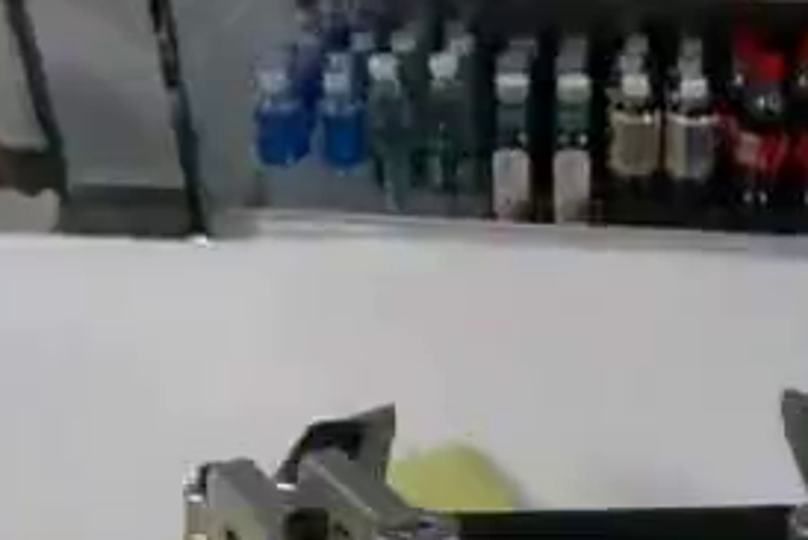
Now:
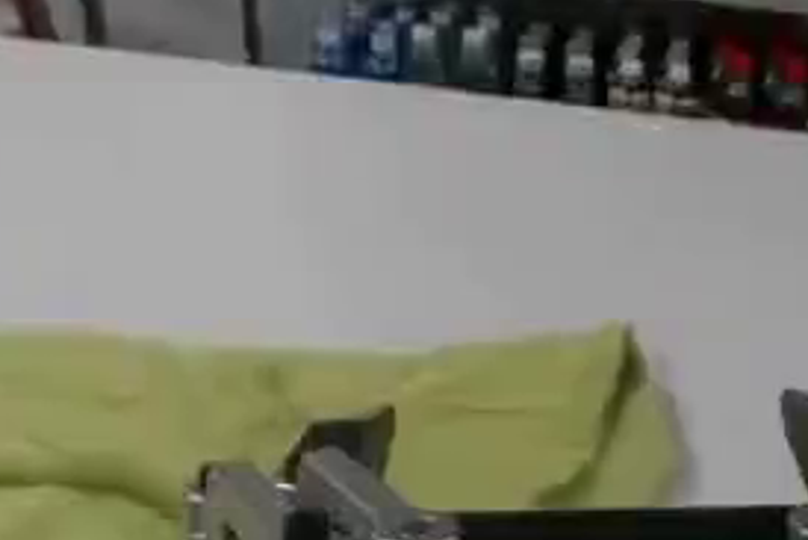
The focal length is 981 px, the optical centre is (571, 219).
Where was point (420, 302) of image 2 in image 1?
out of view
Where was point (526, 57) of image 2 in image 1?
[507, 84]
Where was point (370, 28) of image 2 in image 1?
[322, 61]
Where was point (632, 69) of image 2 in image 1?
[637, 86]
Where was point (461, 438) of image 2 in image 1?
out of view
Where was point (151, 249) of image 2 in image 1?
out of view
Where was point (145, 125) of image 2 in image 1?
out of view
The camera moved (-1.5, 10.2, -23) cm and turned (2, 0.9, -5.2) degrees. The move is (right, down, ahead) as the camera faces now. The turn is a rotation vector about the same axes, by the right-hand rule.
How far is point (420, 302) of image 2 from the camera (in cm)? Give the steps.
Match in image 1: out of view, so can't triangulate
Depth by eye ≈ 42.2 cm
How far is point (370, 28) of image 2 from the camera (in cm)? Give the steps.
Match in image 1: (322, 61)
Lens distortion: small
Corrected for the turn = (322, 61) rotated by (-2, -0.9, 5.2) degrees = (321, 73)
Disparity in x = 321 − 370 = -49 px
Pixels from centre = 321 − 571 = -250 px
Depth = (focal length × move right − pixels from centre × move ahead) ÷ disparity = (981 × (-1.5) − (-250) × (-23)) ÷ (-49) = (-1471.5 − 5750) ÷ (-49) = -7221.5 ÷ (-49) = 147.4 cm
